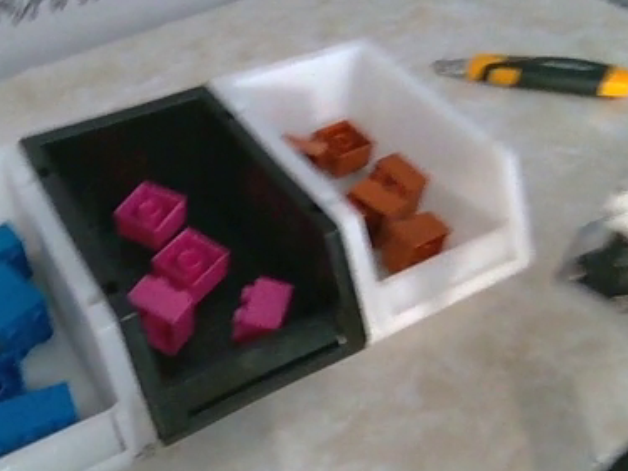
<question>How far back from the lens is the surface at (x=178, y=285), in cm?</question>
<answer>About 37.0 cm.</answer>
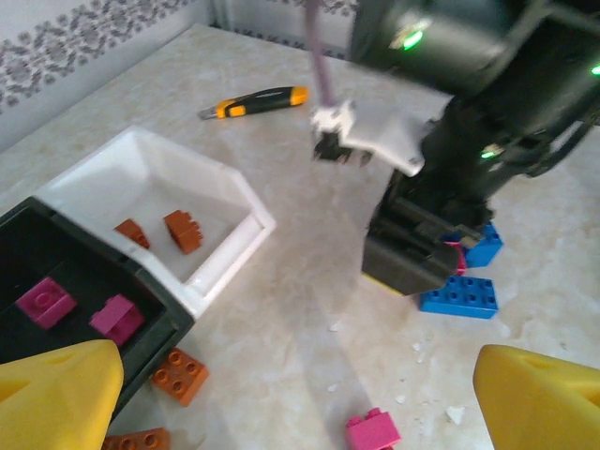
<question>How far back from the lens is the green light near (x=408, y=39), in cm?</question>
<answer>About 15.0 cm.</answer>
